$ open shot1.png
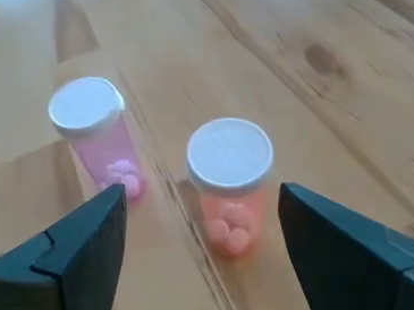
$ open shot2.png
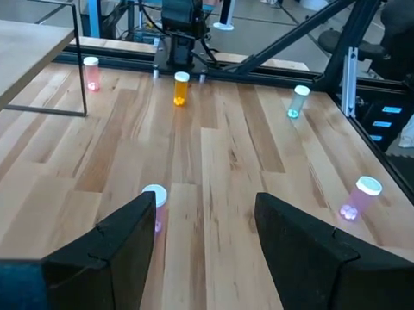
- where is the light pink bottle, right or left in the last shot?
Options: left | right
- right
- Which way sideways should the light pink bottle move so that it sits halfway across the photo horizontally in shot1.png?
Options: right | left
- right
